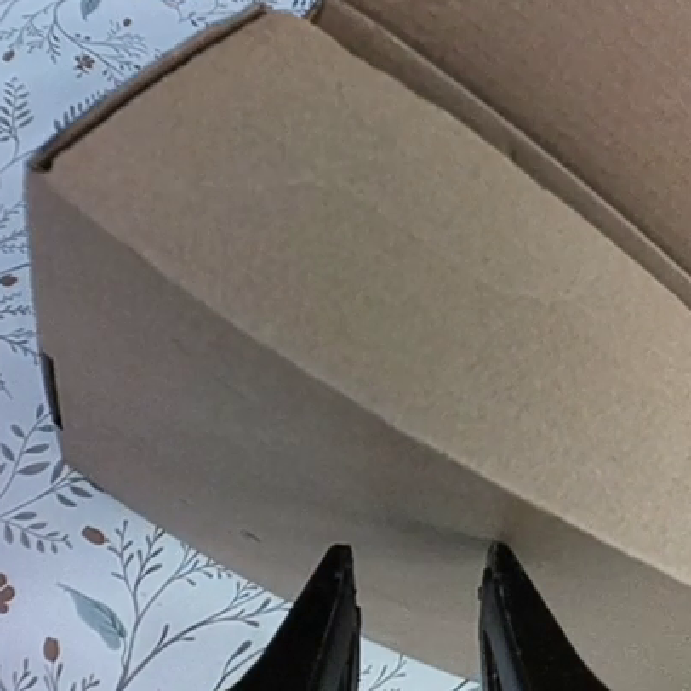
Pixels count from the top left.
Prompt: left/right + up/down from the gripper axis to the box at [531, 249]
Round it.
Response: 2 cm to the right, then 5 cm up.

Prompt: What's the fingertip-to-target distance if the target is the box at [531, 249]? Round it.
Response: About 6 cm.

